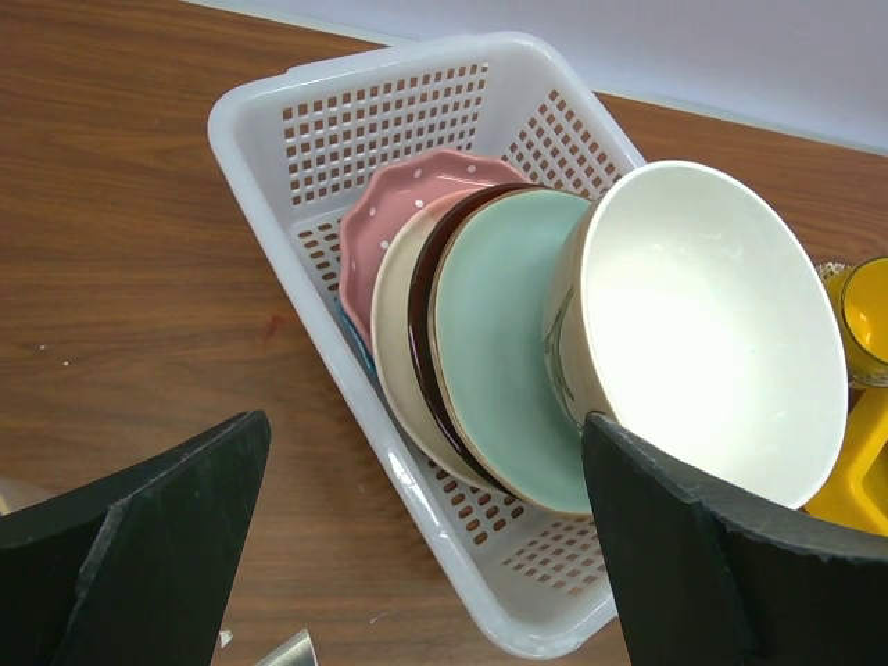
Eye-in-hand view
(1) If the cream bowl seen at <691, 329> were pushed to the left in the image, would it end up nearer the photo's centre? Answer in JSON.
Solution: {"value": "yes"}
(2) If the yellow mug were pushed directly toward the centre of the photo, which way would it move in the image, right or left? Answer in JSON.
Solution: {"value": "left"}
(3) Could the gripper sweep through the whole left half of the photo and hit the yellow mug? Answer in JSON.
Solution: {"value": "no"}
